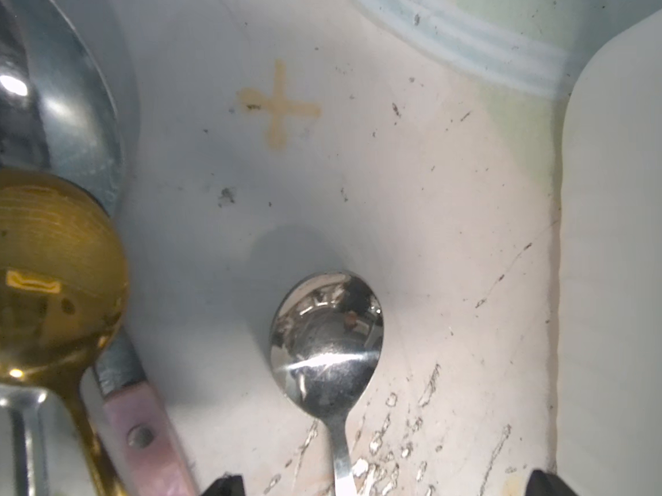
### Would moving the gold-bowled spoon at 8,256 left or right bring it to the horizontal centre of the image?
right

### To line up sideways with the silver spoon at 326,328, should the gripper move to the left or to the right?
left

### Does 0.04 m of forward motion overshoot the silver spoon at 326,328, in terms of where the gripper's fingertips end up?
yes

